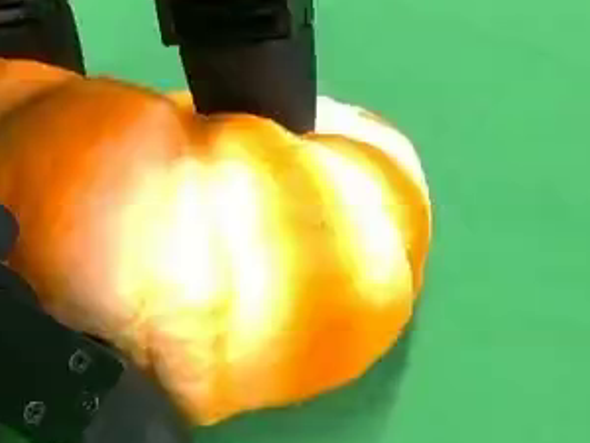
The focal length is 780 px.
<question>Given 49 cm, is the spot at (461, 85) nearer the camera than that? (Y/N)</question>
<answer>Y</answer>
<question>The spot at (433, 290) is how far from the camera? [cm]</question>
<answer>17.7 cm from the camera.</answer>
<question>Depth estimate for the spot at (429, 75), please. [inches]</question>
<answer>The camera is 9.1 in from the spot at (429, 75).</answer>
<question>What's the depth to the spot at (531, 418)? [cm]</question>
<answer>That's 16.0 cm.</answer>
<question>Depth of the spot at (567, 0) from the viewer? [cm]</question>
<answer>Looks like 27.2 cm.</answer>
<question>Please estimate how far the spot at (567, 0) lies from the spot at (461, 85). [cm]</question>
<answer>The distance is about 7.1 cm.</answer>
